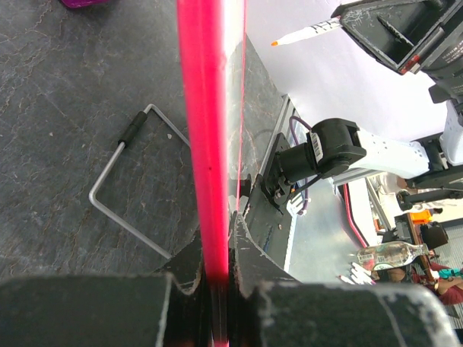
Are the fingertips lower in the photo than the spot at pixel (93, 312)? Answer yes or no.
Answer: No
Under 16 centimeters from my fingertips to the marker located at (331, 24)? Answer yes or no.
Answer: No
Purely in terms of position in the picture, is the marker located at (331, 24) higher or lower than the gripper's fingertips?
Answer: Higher
